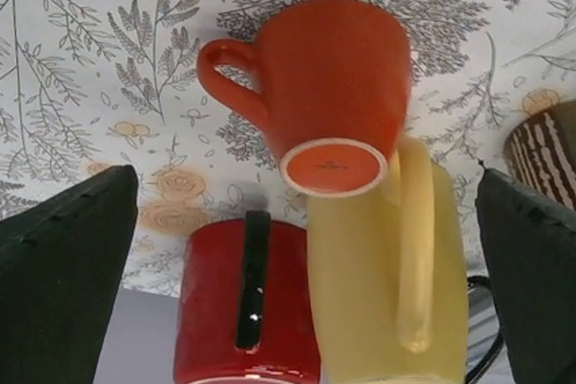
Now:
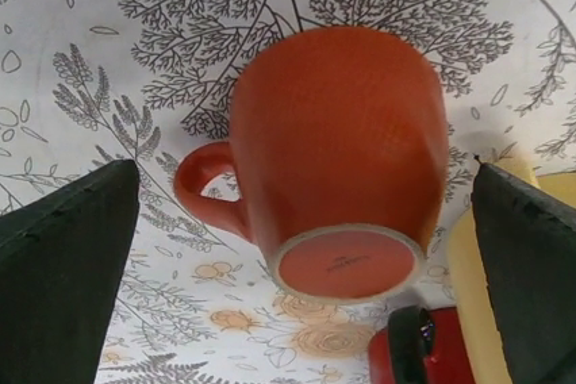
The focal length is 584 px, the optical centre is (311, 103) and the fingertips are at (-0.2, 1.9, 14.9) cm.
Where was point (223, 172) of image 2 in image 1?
[238, 67]
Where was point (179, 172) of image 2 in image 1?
[202, 51]
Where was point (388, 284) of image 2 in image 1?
[343, 194]
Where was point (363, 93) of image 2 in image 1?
[390, 65]
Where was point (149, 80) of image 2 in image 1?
out of view
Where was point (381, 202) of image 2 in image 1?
[382, 141]
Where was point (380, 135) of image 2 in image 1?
[392, 98]
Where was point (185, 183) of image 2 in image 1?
[207, 62]
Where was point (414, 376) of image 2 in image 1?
[251, 271]
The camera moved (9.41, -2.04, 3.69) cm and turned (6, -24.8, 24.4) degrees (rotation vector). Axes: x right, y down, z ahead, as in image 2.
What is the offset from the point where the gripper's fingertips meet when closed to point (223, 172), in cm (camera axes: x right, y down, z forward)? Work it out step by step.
In image 1: (238, 67)
Lens distortion: small
Corrected for the turn = (238, 67) rotated by (-6, 24.8, -24.4) degrees = (494, 106)
Parallax in x = 494 - 223 = 271 px
Pixels from centre = 494 - 311 = 183 px
Depth = (focal length * move right - pixels from centre * move ahead) / parallax = (584 * 9.41 - 183 * 3.69) / 271 = (5495.44 - 675.27) / 271 = 4820.17 / 271 = 17.8 cm
Right of the camera = (x - centre x) * depth / focal length = (223 - 311) * 17.8 / 584 = -2.7 cm
Down from the camera = (y - centre y) * depth / focal length = (172 - 103) * 17.8 / 584 = 2.1 cm
From the fingertips = (right, down, depth) - fingertips = (-2.7, 2.1, 17.8) - (-0.2, 1.9, 14.9) = (-2.5, 0.2, 2.9) cm
Between the fingers? no
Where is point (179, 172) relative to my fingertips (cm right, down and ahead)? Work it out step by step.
In image 1: (202, 51)
Lens distortion: small
Corrected for the turn = (202, 51) rotated by (-6, 24.8, -24.4) degrees = (453, 107)
Parallax in x = 453 - 179 = 274 px
Pixels from centre = 453 - 311 = 142 px
Depth = (focal length * move right - pixels from centre * move ahead) / parallax = (584 * 9.41 - 142 * 3.69) / 274 = (5495.44 - 523.98) / 274 = 4971.46 / 274 = 18.1 cm
Right of the camera = (x - centre x) * depth / focal length = (179 - 311) * 18.1 / 584 = -4.1 cm
Down from the camera = (y - centre y) * depth / focal length = (172 - 103) * 18.1 / 584 = 2.1 cm
From the fingertips = (right, down, depth) - fingertips = (-4.1, 2.1, 18.1) - (-0.2, 1.9, 14.9) = (-3.9, 0.2, 3.2) cm
Between the fingers? no
